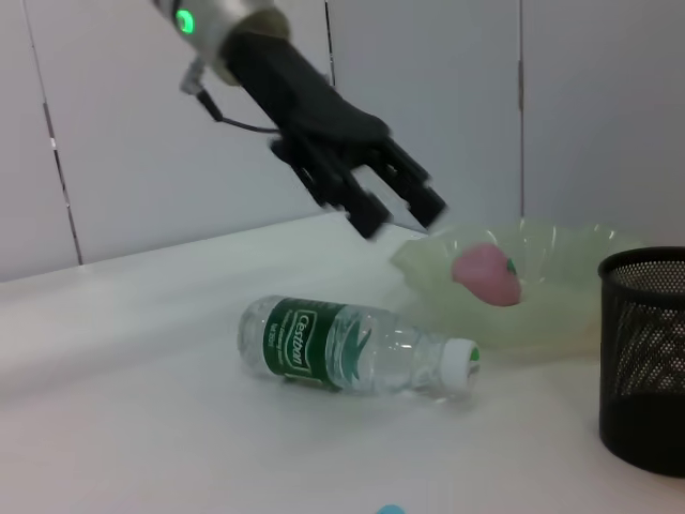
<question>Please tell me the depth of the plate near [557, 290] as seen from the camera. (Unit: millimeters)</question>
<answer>About 617 mm</answer>
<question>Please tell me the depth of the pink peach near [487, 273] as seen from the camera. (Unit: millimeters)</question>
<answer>About 568 mm</answer>
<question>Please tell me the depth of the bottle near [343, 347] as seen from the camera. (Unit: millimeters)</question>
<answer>About 441 mm</answer>
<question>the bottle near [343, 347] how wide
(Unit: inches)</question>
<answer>About 2.4 in</answer>
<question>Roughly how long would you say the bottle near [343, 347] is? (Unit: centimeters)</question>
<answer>About 18.0 cm</answer>
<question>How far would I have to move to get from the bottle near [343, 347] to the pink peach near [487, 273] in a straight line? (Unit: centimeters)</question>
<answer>About 18.5 cm</answer>
